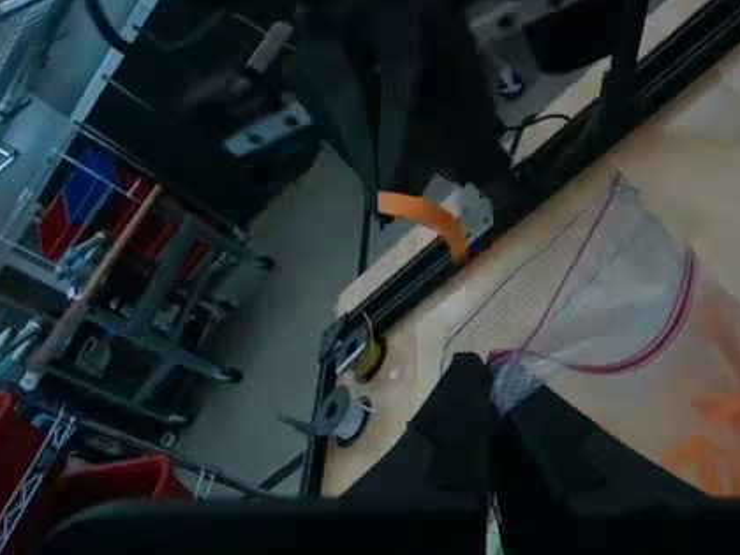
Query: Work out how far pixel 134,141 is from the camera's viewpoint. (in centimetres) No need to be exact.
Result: about 428 cm
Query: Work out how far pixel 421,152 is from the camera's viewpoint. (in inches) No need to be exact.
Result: about 8 in
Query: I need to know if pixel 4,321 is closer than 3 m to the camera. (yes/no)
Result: no
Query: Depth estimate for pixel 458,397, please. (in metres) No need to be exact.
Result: about 0.08 m
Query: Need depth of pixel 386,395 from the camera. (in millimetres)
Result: about 686 mm
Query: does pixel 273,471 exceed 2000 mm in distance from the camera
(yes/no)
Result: yes
